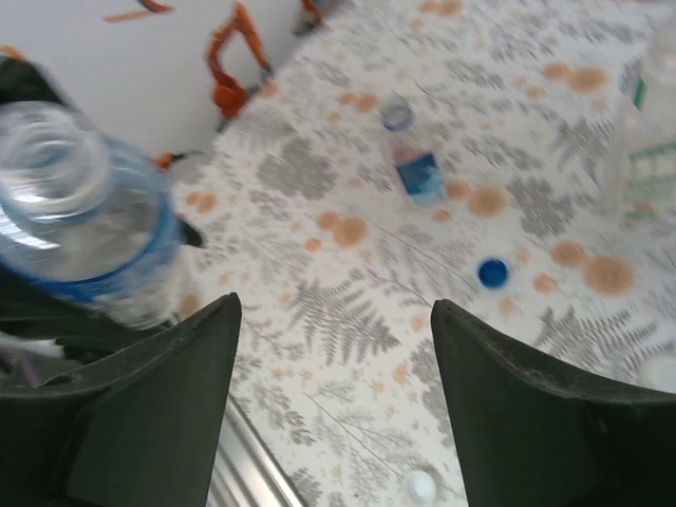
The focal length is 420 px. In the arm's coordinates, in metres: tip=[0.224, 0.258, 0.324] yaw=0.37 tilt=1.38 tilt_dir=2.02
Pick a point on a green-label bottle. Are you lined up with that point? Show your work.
Green-label bottle: pixel (648, 137)
Where the gripper would land if lowered straight down: (470, 412)
Offset right in the picture: about 0.175 m
Offset up in the picture: about 0.168 m
Picture right, in the arm's axes = (cos(yaw), sin(yaw)) = (cos(0.37), sin(0.37)) = (0.932, 0.362)
Picture up, in the arm's axes = (-sin(yaw), cos(yaw)) = (-0.362, 0.932)
Move = offset right * picture right + offset up * picture up = 0.175 * (0.932, 0.362) + 0.168 * (-0.362, 0.932) = (0.102, 0.220) m
Goal = tip + move = (0.224, 0.258) + (0.102, 0.220) = (0.326, 0.478) m
Length of the move = sqrt(0.102^2 + 0.220^2) = 0.242 m
Lined up (within 0.02 m)? 0.242 >= 0.02, so no
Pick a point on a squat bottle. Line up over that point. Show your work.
Squat bottle: pixel (74, 211)
Where the gripper would land if lowered straight down: (470, 412)
Offset right in the picture: about -0.068 m
Offset up in the picture: about 0.022 m
Picture right, in the arm's axes = (cos(yaw), sin(yaw)) = (cos(0.37), sin(0.37)) = (0.932, 0.362)
Picture up, in the arm's axes = (-sin(yaw), cos(yaw)) = (-0.362, 0.932)
Move = offset right * picture right + offset up * picture up = -0.068 * (0.932, 0.362) + 0.022 * (-0.362, 0.932) = (-0.071, -0.004) m
Goal = tip + move = (0.224, 0.258) + (-0.071, -0.004) = (0.153, 0.254) m
Length of the move = sqrt((-0.071)^2 + (-0.004)^2) = 0.071 m
Lined up to begin with (within 0.02 m)? 0.071 >= 0.02, so no
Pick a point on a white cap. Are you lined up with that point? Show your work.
White cap: pixel (423, 483)
Where the gripper would land if lowered straight down: (470, 412)
Offset right in the picture: about -0.053 m
Offset up in the picture: about -0.060 m
Picture right, in the arm's axes = (cos(yaw), sin(yaw)) = (cos(0.37), sin(0.37)) = (0.932, 0.362)
Picture up, in the arm's axes = (-sin(yaw), cos(yaw)) = (-0.362, 0.932)
Move = offset right * picture right + offset up * picture up = -0.053 * (0.932, 0.362) + (-0.060) * (-0.362, 0.932) = (-0.028, -0.075) m
Goal = tip + move = (0.224, 0.258) + (-0.028, -0.075) = (0.196, 0.183) m
Length of the move = sqrt((-0.028)^2 + (-0.075)^2) = 0.080 m
Lined up (within 0.02 m)? 0.080 >= 0.02, so no
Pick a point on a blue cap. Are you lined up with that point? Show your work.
Blue cap: pixel (491, 273)
Where the gripper would land if lowered straight down: (470, 412)
Offset right in the picture: about 0.042 m
Offset up in the picture: about 0.137 m
Picture right, in the arm's axes = (cos(yaw), sin(yaw)) = (cos(0.37), sin(0.37)) = (0.932, 0.362)
Picture up, in the arm's axes = (-sin(yaw), cos(yaw)) = (-0.362, 0.932)
Move = offset right * picture right + offset up * picture up = 0.042 * (0.932, 0.362) + 0.137 * (-0.362, 0.932) = (-0.010, 0.143) m
Goal = tip + move = (0.224, 0.258) + (-0.010, 0.143) = (0.214, 0.401) m
Length of the move = sqrt((-0.010)^2 + 0.143^2) = 0.143 m
Lined up (within 0.02 m)? 0.143 >= 0.02, so no
